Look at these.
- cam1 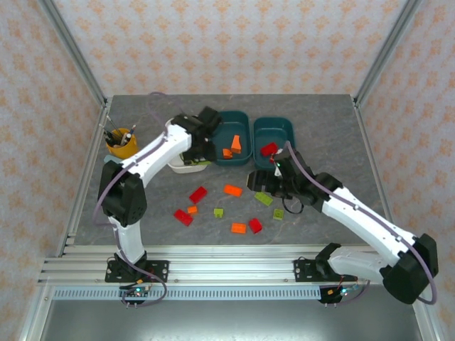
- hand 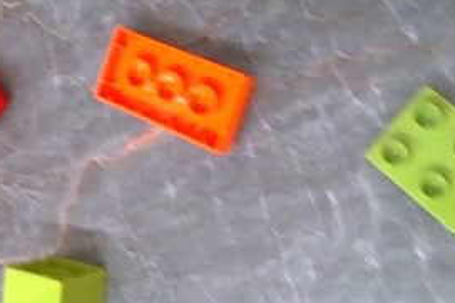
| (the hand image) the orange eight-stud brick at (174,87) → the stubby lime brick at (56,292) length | 9.6 cm |
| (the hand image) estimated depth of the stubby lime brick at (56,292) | 26.6 cm |
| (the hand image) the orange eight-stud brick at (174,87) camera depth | 26.6 cm |
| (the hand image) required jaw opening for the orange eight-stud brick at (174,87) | 3.2 cm |
